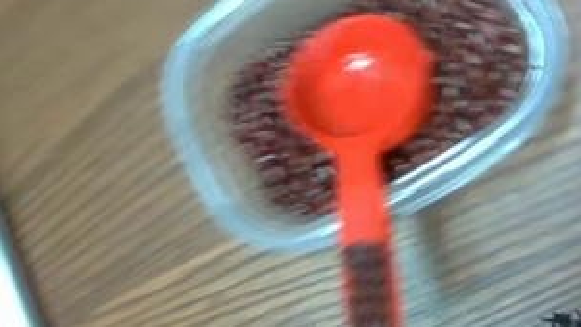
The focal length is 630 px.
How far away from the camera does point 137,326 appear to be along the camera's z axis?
0.376 metres

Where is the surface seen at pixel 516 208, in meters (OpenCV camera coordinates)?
(0.105, 0.021, 0.303)

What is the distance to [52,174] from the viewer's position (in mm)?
401

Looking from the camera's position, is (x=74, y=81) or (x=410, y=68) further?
(x=74, y=81)

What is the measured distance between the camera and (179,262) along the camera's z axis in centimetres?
36.6

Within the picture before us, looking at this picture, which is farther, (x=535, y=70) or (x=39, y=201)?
(x=39, y=201)

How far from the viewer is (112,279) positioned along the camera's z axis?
383 mm

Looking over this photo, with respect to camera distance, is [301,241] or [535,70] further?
[301,241]

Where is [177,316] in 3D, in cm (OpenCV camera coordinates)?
(-6.6, 8.9, 36.6)

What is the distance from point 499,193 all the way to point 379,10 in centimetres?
10.3

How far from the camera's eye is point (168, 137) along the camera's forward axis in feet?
1.216

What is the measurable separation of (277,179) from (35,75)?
0.210 meters

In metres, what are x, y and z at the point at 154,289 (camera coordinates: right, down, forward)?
(-0.082, 0.075, 0.372)

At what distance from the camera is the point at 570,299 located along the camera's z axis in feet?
0.965

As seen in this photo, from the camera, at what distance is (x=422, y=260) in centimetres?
31.7

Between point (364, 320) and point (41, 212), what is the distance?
0.842 ft

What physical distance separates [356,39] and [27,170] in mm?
250

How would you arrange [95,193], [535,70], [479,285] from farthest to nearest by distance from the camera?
[95,193]
[479,285]
[535,70]

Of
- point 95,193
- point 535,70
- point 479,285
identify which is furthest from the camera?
point 95,193

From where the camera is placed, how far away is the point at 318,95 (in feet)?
0.917

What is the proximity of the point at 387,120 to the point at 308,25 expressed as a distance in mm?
79

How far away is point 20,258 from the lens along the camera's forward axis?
0.409 metres

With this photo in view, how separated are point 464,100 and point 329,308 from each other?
0.131m
